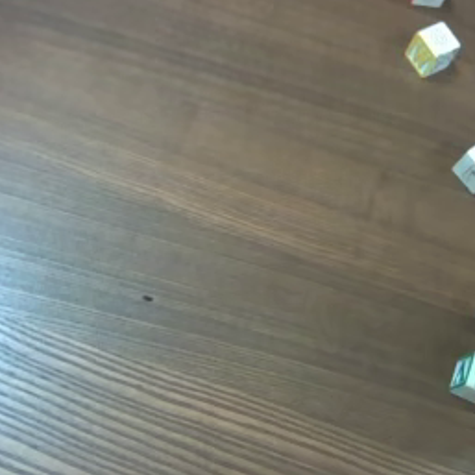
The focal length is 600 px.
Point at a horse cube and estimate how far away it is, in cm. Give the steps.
Location: (435, 47)
Edges: (419, 31), (445, 67)
Size in the image = sqrt((445 - 419)^2 + (67 - 31)^2) = 44 px
Real size: about 3.9 cm
Depth = focal length * real size / size in the image = 600 * 3.9 / 44 = 53.2 cm
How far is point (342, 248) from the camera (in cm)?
48.4
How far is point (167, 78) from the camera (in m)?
0.499
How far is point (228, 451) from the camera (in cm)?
42.4
